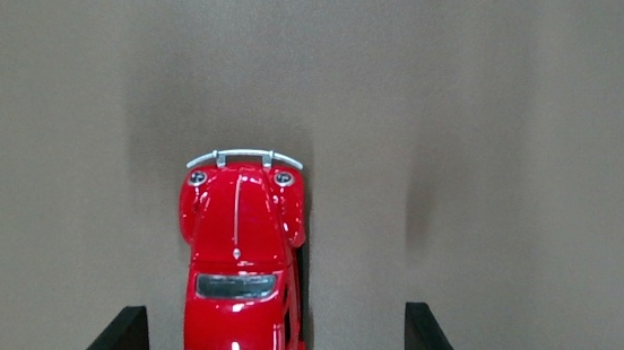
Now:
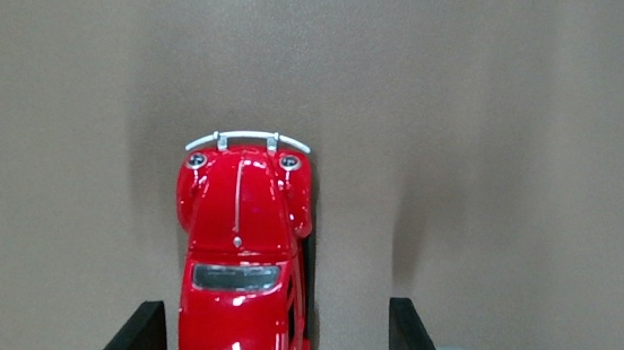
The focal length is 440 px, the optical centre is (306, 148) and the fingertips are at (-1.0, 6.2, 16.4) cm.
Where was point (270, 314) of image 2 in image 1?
[267, 319]
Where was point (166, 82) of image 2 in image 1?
[167, 104]
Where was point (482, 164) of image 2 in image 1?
[471, 161]
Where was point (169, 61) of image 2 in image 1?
[169, 83]
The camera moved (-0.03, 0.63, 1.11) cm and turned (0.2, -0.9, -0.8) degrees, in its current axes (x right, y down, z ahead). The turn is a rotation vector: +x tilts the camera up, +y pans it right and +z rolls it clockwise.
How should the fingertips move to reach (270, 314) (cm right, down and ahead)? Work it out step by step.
In image 1: (267, 319)
Lens distortion: small
Corrected for the turn = (267, 319) rotated by (-0.2, 0.9, 0.8) degrees = (272, 320)
Parallax in y = 320 - 314 = 6 px, too small to triangulate
Estimated depth: about 12.6 cm
Right of the camera = (x - centre x) * depth / focal length = (270 - 306) * 12.6 / 440 = -1.0 cm
Down from the camera = (y - centre y) * depth / focal length = (314 - 148) * 12.6 / 440 = 4.8 cm
From the fingertips = (right, down, depth) - fingertips = (-1.0, 4.8, 12.6) - (-1.0, 6.2, 16.4) = (0.0, -1.4, -3.8) cm
Between the fingers? maybe
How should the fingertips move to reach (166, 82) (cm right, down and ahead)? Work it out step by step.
In image 1: (167, 104)
Lens distortion: small
Corrected for the turn = (167, 104) rotated by (-0.2, 0.9, 0.8) degrees = (175, 104)
Parallax in y = 104 - 82 = 22 px
Pixels from centre = 104 - 148 = -44 px
Depth = (focal length * move down - pixels from centre * move ahead) / parallax = (440 * 0.63 - (-44) * 1.11) / 22 = (277.2 - (-48.84)) / 22 = 326.04 / 22 = 14.8 cm
Right of the camera = (x - centre x) * depth / focal length = (166 - 306) * 14.8 / 440 = -4.7 cm
Down from the camera = (y - centre y) * depth / focal length = (82 - 148) * 14.8 / 440 = -2.2 cm
From the fingertips = (right, down, depth) - fingertips = (-4.7, -2.2, 14.8) - (-1.0, 6.2, 16.4) = (-3.7, -8.4, -1.6) cm
Between the fingers? no
